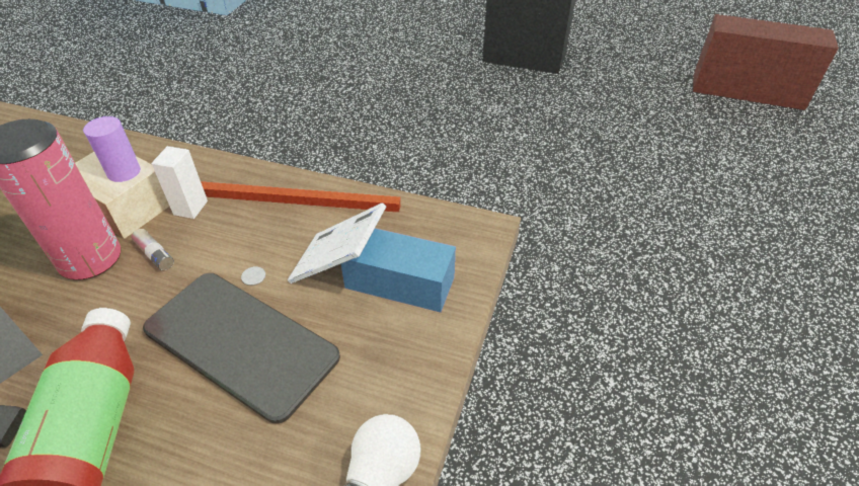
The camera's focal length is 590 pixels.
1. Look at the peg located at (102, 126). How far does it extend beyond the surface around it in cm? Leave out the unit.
5.0
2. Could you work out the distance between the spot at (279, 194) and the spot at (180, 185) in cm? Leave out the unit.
8.8
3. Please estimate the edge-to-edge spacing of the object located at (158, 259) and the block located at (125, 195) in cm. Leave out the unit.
1.4
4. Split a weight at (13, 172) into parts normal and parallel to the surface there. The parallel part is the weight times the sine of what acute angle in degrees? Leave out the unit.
90
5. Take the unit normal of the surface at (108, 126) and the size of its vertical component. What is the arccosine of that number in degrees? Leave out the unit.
0
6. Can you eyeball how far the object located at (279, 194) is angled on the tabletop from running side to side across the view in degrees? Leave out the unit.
7
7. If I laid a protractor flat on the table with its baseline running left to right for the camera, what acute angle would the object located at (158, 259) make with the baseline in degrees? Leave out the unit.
45
